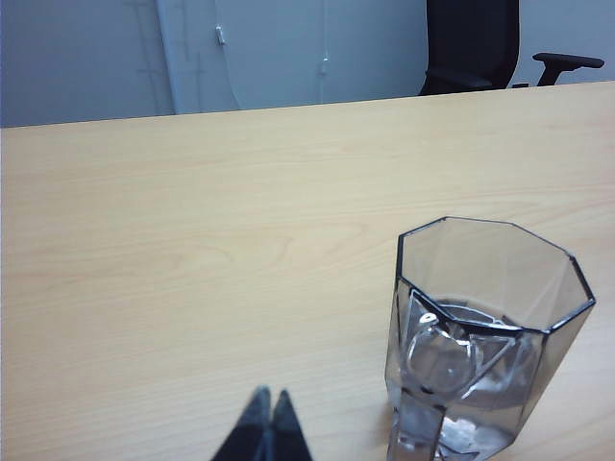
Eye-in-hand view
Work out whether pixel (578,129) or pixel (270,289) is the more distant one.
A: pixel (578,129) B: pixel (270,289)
A: pixel (578,129)
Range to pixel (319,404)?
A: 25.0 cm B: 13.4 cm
A: 25.0 cm
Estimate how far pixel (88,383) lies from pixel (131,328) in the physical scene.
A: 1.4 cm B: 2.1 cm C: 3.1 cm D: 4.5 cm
D: 4.5 cm
